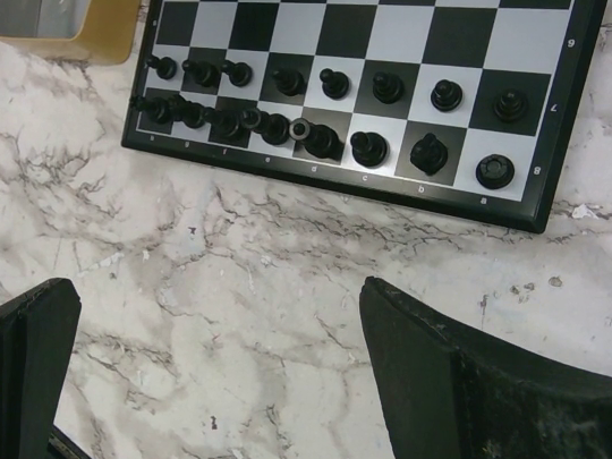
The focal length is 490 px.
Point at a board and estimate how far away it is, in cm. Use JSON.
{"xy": [479, 18], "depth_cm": 25.7}
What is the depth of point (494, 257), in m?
0.266
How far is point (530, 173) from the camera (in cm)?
24.5
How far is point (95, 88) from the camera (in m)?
0.412
